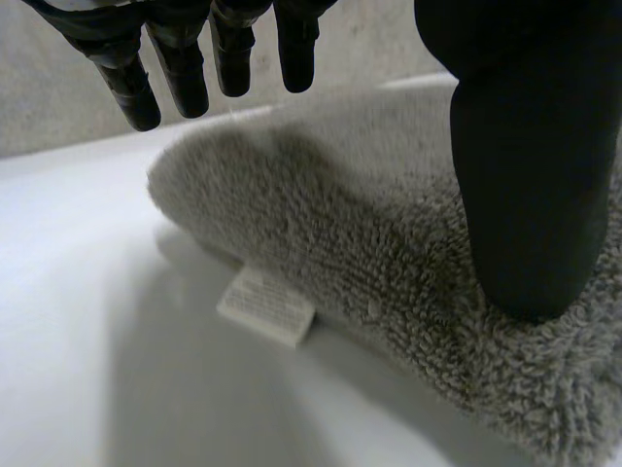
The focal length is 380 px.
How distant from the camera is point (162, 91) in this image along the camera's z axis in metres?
0.599

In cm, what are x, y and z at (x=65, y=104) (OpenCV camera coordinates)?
(-35.5, -19.0, 54.4)

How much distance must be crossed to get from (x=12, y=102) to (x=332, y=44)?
0.514m

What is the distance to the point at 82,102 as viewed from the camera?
21.76 inches

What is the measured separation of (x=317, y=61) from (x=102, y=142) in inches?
15.48

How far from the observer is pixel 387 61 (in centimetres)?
76.6

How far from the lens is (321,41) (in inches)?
27.15

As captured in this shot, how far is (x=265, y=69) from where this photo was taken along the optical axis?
660 millimetres

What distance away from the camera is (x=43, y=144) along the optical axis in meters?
0.548

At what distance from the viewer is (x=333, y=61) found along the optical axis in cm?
71.3

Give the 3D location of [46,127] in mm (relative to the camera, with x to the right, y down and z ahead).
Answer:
(-382, -156, 543)

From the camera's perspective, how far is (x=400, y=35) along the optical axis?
0.759 m

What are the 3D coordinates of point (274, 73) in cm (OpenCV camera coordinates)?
(-6.6, -28.7, 66.9)

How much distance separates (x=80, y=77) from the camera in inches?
21.32
